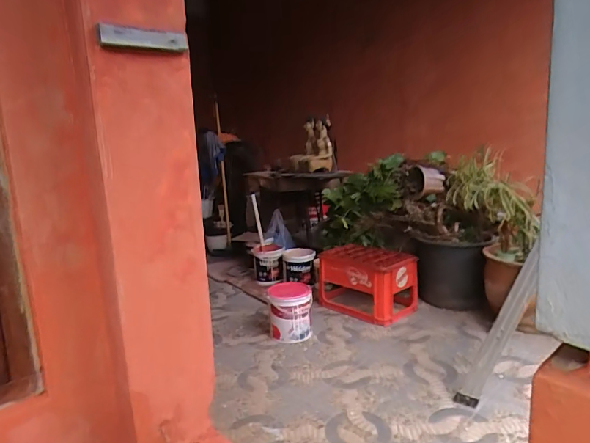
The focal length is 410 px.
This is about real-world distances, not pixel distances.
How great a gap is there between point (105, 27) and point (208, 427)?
0.720m

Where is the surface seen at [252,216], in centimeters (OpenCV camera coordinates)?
(-30.1, -3.4, 292.3)

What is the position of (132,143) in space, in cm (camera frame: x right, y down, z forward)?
(-26.2, -12.6, 66.4)

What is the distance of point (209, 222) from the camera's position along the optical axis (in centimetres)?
285.5

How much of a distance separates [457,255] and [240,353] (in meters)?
1.000

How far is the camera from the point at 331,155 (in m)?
2.462

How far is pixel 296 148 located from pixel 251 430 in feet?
6.446

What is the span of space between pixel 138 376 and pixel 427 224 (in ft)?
4.638

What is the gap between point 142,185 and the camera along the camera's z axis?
26.65 inches

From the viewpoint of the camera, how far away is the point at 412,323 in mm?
1812

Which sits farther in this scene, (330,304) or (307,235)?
(307,235)

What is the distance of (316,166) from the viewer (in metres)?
2.455

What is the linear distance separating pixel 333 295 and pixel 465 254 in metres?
0.621

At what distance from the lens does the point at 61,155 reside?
2.244 ft

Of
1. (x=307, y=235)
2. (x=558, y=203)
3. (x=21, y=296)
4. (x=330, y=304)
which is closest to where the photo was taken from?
(x=558, y=203)

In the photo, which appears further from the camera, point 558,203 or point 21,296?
point 21,296

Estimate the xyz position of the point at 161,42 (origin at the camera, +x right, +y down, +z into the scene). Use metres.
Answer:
(-0.204, -0.274, 0.632)

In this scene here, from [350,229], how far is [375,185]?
0.253m

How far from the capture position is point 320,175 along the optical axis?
7.235ft

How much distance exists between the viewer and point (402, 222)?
1.846 m

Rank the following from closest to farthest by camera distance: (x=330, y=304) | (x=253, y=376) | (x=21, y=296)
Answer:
(x=21, y=296), (x=253, y=376), (x=330, y=304)

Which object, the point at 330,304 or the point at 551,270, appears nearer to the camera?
the point at 551,270

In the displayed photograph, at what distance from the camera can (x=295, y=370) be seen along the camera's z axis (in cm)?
141.3
